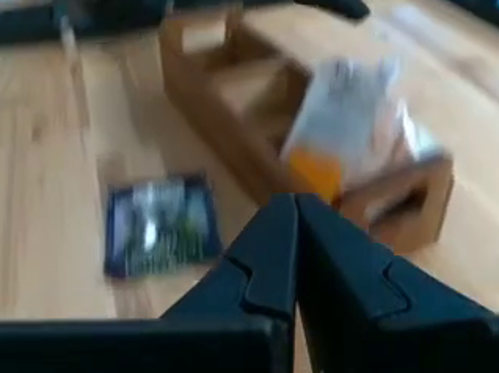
From where this photo was taken, how far away is the brown wooden tray near (234, 82)?
1. 180 mm
2. 362 mm
Answer:
2
Before I do anything, I need to know how wide the black tea packet near (160, 210) is.
1. 33 mm
2. 124 mm
3. 64 mm
Answer:
3
What's the range from the camera to the black tea packet near (160, 210)?
1. 312 mm
2. 611 mm
Answer:
1
How far is the brown wooden tray near (234, 82) from the black tea packet near (160, 210)?
1. 231 mm
2. 106 mm
Answer:
2
